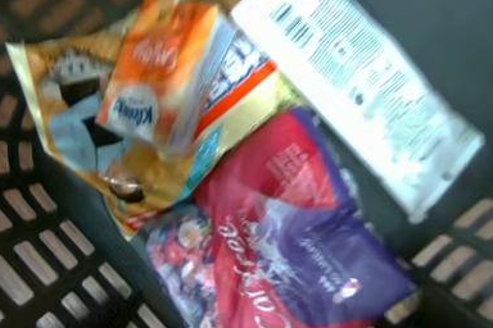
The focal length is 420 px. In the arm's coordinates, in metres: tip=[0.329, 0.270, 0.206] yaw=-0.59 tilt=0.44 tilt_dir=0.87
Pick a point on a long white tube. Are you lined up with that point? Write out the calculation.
Long white tube: at (357, 72)
Going straight down, the gripper lands at: (247, 218)
Offset right in the image ≈ 0.061 m
Offset up in the image ≈ 0.082 m
Image right, in the arm's axes = (cos(yaw), sin(yaw)) = (cos(-0.59), sin(-0.59)) = (0.831, -0.556)
Image up, in the arm's axes = (-sin(yaw), cos(yaw)) = (0.556, 0.831)
Move = offset right × image right + offset up × image up = 0.061 × (0.831, -0.556) + 0.082 × (0.556, 0.831) = (0.096, 0.034) m
Goal = tip + move = (0.329, 0.270) + (0.096, 0.034) = (0.425, 0.304) m
Length of the move = √(0.096² + 0.034²) = 0.102 m
Lined up (within 0.02 m)? 0.102 ≥ 0.02, so no
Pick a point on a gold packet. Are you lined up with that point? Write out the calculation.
Gold packet: at (82, 122)
Going straight down, the gripper lands at: (247, 218)
Offset right in the image ≈ -0.091 m
Offset up in the image ≈ 0.051 m
Image right, in the arm's axes = (cos(yaw), sin(yaw)) = (cos(-0.59), sin(-0.59)) = (0.831, -0.556)
Image up, in the arm's axes = (-sin(yaw), cos(yaw)) = (0.556, 0.831)
Move = offset right × image right + offset up × image up = -0.091 × (0.831, -0.556) + 0.051 × (0.556, 0.831) = (-0.047, 0.093) m
Goal = tip + move = (0.329, 0.270) + (-0.047, 0.093) = (0.282, 0.363) m
Length of the move = √((-0.047)² + 0.093²) = 0.104 m
Lined up (within 0.02 m)? 0.104 ≥ 0.02, so no
